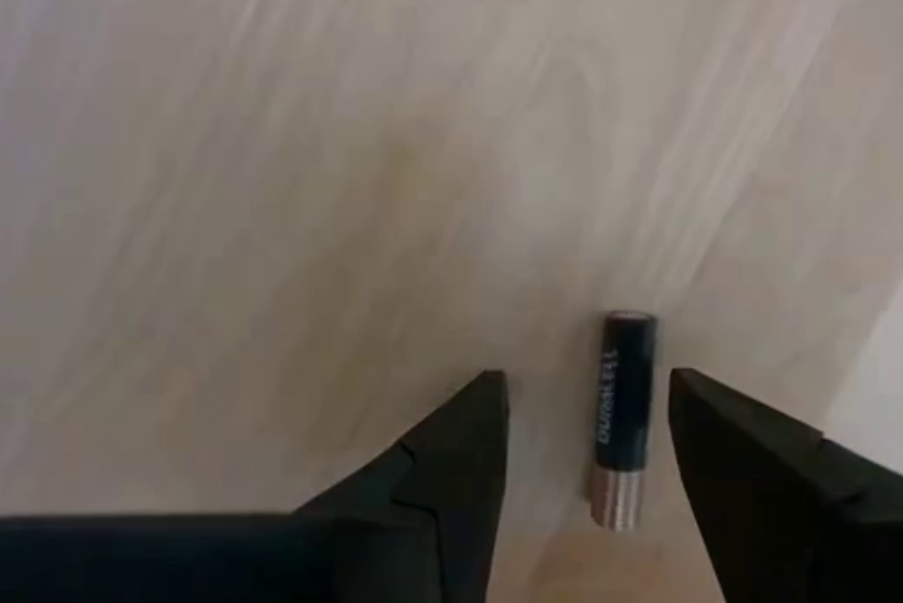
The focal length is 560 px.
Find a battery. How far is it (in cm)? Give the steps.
Location: (629, 327)
Edges: (614, 528), (630, 312)
Apparent span = sqrt((630 - 614)^2 + (528 - 312)^2) = 217 px
Physical span ≈ 4.0 cm
Depth = focal length * physical span / apparent span = 560 * 4.0 / 217 = 10.3 cm
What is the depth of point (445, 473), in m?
0.067
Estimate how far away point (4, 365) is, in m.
0.078
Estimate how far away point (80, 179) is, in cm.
7.6
